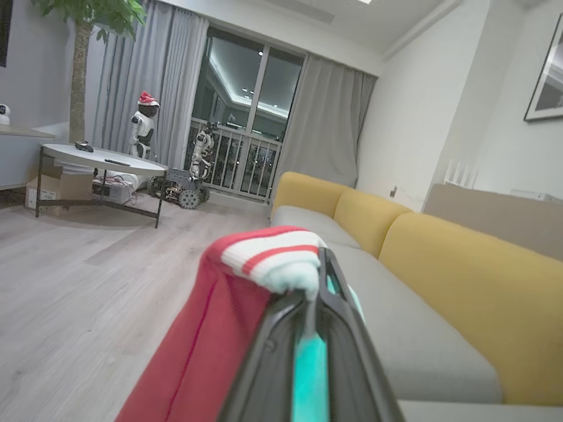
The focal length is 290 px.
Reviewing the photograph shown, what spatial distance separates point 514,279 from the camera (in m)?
0.881

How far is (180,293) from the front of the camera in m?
1.530

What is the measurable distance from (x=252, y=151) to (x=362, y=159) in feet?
4.976

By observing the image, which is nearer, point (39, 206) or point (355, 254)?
point (355, 254)

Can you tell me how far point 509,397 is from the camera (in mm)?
757

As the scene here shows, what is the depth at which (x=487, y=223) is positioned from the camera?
1.395 meters

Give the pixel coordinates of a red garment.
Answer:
[210, 346]

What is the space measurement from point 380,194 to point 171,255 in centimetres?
194.0

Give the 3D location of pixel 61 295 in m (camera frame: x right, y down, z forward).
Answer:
(-0.914, 0.351, 1.295)

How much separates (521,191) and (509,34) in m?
1.204

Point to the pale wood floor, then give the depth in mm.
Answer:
(23,282), 1319 mm

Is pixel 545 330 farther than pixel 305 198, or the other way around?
pixel 305 198

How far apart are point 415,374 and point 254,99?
3918 millimetres

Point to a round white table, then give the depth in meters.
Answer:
(104, 159), 2.123 meters

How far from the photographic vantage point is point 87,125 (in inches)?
126.84

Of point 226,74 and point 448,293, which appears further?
point 226,74

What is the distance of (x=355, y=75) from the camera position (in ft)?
12.201

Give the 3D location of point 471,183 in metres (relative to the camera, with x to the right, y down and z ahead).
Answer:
(1.390, -0.199, 2.019)

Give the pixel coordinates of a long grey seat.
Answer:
(421, 352)

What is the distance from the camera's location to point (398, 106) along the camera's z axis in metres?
2.949

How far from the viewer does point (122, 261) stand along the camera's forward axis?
1.734 meters
